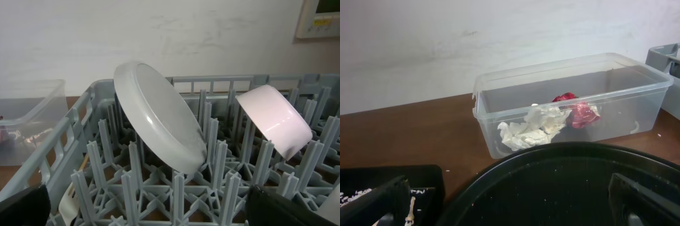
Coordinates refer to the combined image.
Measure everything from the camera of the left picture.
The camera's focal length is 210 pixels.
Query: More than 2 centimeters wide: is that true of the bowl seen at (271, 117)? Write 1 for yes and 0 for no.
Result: 1
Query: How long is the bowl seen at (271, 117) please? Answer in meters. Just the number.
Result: 0.101
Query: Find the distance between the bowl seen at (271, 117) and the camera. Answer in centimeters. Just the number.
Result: 27.9
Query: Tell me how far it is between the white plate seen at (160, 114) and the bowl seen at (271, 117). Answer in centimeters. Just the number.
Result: 15.2
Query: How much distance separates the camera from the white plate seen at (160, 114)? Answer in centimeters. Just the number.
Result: 24.8
